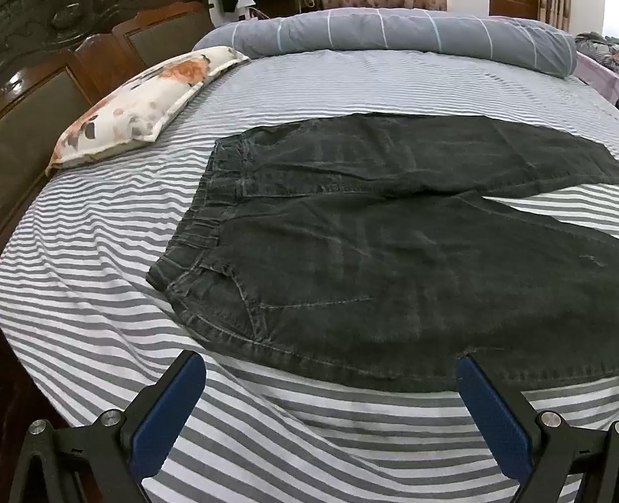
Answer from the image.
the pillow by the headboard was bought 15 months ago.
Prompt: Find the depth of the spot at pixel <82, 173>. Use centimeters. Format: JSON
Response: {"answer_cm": 53.7}

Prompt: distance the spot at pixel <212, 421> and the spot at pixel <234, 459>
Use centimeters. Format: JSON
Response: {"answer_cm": 3.2}

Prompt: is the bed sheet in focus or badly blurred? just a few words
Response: mostly in focus

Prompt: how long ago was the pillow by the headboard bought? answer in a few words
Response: 15 months ago

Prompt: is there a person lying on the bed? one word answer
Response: no

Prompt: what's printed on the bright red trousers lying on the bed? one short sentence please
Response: the trousers are actually a dark, blackish colour, not bright red.

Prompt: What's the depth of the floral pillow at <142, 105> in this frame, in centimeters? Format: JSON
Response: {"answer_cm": 50.1}

